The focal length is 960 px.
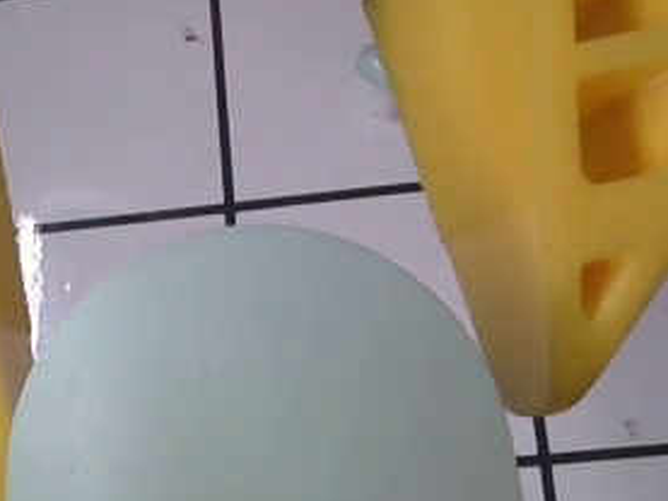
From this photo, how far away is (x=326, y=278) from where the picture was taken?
0.074 metres

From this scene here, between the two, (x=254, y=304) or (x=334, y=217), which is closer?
(x=254, y=304)

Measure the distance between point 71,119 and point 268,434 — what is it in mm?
314

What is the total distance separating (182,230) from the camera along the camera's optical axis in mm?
350

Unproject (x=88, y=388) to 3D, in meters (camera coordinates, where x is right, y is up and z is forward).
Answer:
(-0.019, -0.011, 0.072)

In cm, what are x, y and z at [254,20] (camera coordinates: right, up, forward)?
(-3.1, 8.9, 36.7)

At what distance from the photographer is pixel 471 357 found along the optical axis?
0.074 meters

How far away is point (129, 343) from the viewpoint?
0.072 metres

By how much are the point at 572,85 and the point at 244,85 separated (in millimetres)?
286

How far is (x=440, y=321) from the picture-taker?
0.074 m

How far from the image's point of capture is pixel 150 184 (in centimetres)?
35.5

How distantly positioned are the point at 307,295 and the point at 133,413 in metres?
0.016

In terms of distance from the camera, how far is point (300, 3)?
1.206 ft

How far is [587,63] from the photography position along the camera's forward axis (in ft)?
0.278

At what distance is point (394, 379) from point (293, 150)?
28.6cm

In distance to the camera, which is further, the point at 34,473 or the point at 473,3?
the point at 473,3

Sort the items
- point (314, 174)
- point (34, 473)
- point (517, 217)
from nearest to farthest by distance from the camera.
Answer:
point (34, 473)
point (517, 217)
point (314, 174)

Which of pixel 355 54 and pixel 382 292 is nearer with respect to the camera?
pixel 382 292

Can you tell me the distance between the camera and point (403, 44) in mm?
117

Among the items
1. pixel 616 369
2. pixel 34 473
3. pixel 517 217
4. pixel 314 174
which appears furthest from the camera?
pixel 314 174

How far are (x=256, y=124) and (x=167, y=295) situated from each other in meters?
0.289

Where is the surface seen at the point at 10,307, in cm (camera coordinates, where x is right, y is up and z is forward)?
(-3.0, -0.5, 8.7)
